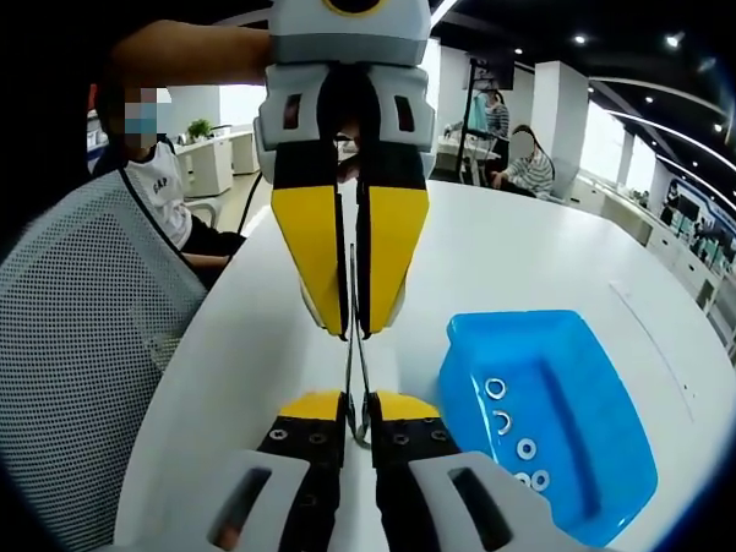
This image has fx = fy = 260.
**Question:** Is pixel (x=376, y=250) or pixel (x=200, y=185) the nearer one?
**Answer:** Pixel (x=376, y=250)

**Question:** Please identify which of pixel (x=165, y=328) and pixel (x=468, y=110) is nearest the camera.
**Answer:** Pixel (x=165, y=328)

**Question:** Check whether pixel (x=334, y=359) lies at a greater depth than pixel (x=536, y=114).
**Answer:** No

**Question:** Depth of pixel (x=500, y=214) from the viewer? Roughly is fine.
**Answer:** 48 cm

